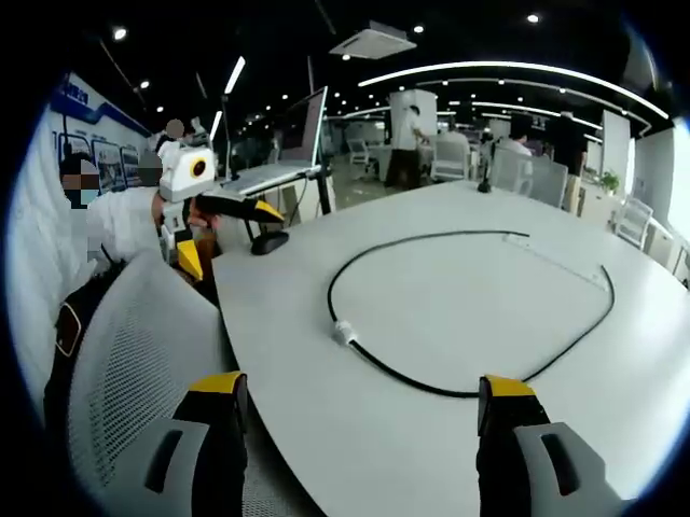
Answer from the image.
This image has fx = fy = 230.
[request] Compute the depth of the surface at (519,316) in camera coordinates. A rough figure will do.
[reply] 0.26m.
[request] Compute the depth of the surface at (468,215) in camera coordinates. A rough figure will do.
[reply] 0.60m.
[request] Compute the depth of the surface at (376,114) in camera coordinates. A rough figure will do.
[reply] 4.57m.
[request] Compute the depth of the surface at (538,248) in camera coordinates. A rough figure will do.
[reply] 0.42m.
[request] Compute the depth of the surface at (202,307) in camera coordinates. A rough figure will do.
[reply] 0.30m.
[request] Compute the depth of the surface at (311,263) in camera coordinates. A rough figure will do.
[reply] 0.44m.
